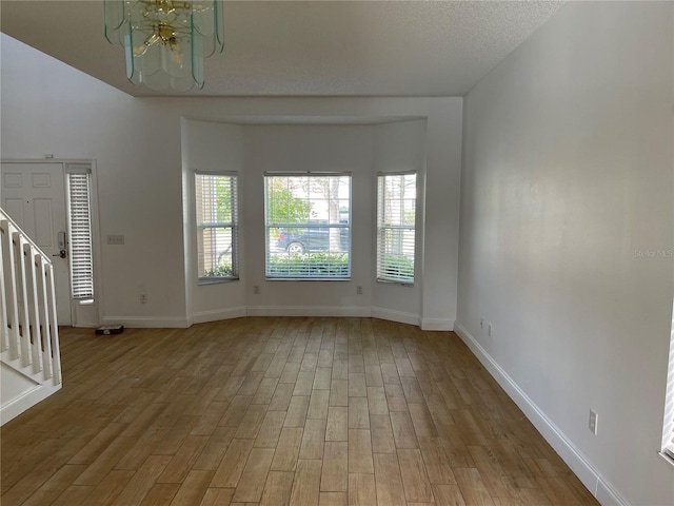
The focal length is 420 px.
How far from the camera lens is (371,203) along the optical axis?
5.67 metres

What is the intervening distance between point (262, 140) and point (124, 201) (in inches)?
74.0

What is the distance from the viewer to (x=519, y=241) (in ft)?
10.7

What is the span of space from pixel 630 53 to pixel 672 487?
188 cm

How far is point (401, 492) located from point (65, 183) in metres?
5.10

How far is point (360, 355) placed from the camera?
4328 millimetres

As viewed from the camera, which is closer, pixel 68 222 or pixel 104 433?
pixel 104 433

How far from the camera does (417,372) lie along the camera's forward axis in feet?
12.8

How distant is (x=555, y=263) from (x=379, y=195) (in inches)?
123

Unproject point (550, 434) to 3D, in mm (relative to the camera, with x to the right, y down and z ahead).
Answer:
(1357, 1156, 2689)

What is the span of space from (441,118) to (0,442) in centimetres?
492

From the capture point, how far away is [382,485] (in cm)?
230

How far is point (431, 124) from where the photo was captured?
16.3 feet

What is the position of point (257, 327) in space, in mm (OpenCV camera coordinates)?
(-1006, 939, 5348)

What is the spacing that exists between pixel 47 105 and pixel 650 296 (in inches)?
240

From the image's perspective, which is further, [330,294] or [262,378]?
[330,294]

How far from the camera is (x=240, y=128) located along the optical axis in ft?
18.3

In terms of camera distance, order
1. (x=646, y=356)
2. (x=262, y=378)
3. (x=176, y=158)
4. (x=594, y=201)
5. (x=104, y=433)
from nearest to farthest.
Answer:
(x=646, y=356)
(x=594, y=201)
(x=104, y=433)
(x=262, y=378)
(x=176, y=158)

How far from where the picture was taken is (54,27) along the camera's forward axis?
10.0 feet

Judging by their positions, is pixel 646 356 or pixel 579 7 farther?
pixel 579 7

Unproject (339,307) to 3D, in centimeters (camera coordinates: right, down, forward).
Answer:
(4, 75, 585)

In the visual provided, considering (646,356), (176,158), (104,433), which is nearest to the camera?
(646,356)

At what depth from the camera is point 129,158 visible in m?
5.09
